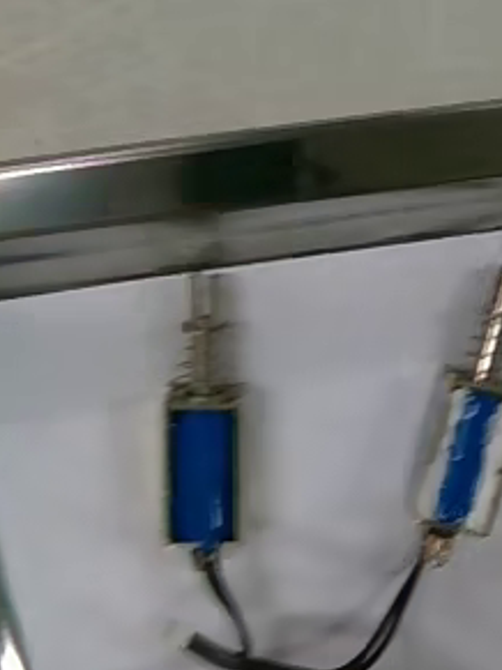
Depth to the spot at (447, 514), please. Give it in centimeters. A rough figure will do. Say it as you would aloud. eighteen centimetres
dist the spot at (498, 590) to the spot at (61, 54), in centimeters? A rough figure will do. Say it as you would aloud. fourteen centimetres
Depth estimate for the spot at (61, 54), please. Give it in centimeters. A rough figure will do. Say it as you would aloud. seventeen centimetres
